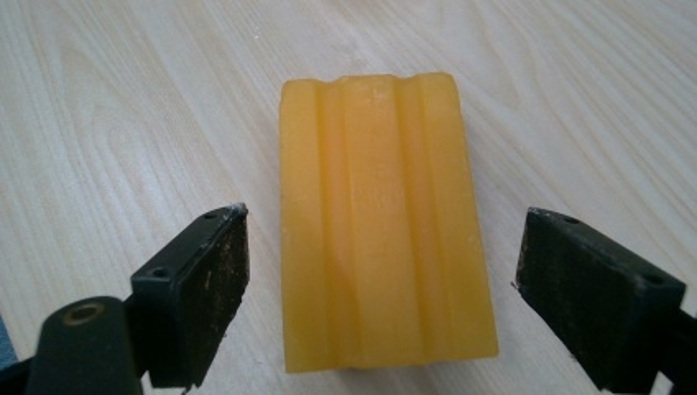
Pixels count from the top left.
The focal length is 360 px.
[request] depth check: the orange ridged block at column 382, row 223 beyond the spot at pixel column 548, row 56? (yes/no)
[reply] no
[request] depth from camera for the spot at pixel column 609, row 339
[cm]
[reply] around 6.6 cm
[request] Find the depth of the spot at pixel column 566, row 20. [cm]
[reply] around 18.2 cm
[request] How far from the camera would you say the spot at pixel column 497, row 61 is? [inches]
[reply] around 7.0 in
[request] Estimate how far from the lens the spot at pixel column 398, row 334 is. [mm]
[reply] around 118 mm
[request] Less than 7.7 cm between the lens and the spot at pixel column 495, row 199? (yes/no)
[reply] no
